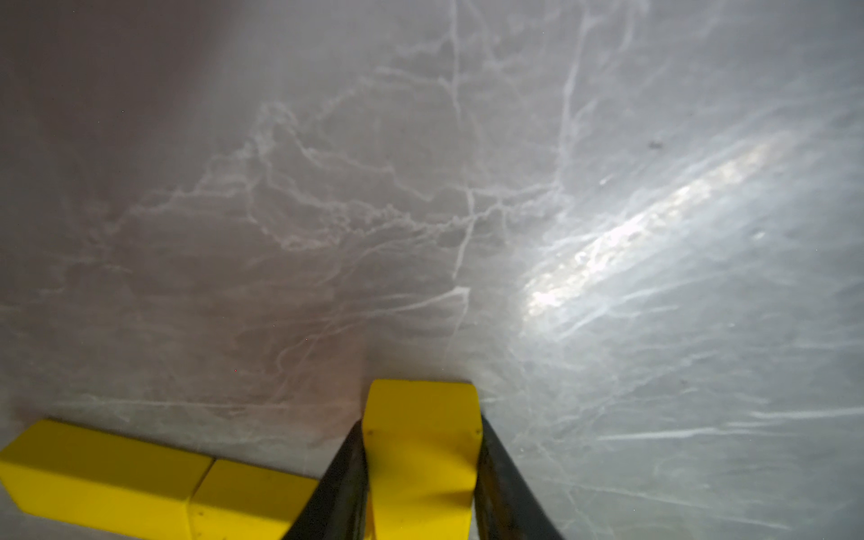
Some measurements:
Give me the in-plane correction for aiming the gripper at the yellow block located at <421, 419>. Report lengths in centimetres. left 0.0 / up 1.8
